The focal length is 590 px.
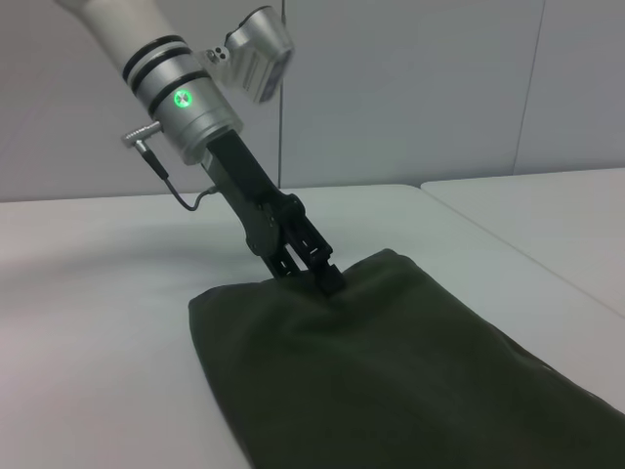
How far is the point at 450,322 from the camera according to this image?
49.4cm

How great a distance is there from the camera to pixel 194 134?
19.28 inches

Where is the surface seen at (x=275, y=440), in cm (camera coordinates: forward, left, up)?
(36.5, 2.6, -12.5)

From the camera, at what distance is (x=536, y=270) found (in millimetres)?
635

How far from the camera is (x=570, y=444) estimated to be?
0.371m

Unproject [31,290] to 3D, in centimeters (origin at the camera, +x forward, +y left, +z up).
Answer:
(53.9, 25.8, -5.0)

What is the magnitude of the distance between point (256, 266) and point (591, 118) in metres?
0.695

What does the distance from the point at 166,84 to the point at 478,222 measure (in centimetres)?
44.6

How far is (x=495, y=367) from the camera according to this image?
442mm

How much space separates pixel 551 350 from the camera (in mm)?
488

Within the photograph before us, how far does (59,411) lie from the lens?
1.292 feet

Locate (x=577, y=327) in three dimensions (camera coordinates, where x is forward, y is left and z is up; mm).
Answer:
(521, -226, -80)

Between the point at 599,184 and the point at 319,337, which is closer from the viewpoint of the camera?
the point at 319,337

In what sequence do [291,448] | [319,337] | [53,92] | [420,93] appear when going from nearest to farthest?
1. [291,448]
2. [319,337]
3. [53,92]
4. [420,93]

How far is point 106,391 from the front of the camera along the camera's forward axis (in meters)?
0.416

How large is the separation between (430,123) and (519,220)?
0.220m

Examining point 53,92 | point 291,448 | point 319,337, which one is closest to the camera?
point 291,448

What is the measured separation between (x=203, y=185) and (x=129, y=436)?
490mm

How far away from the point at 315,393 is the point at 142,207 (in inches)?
17.08

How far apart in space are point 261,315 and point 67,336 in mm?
154

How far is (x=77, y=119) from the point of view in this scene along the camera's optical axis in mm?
728

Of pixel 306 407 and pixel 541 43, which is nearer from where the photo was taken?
pixel 306 407
